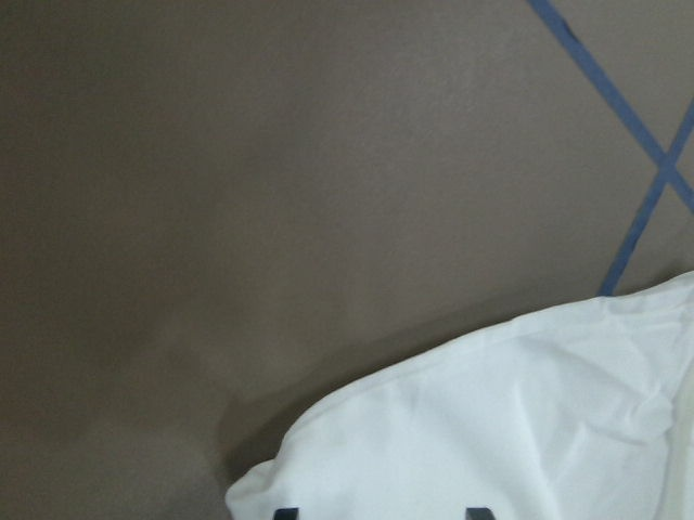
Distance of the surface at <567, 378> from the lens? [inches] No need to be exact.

9

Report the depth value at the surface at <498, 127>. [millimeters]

208

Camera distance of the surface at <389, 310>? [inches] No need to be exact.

8

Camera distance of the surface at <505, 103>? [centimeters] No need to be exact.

21

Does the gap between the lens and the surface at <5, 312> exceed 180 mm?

nope

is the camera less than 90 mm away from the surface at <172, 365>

nope

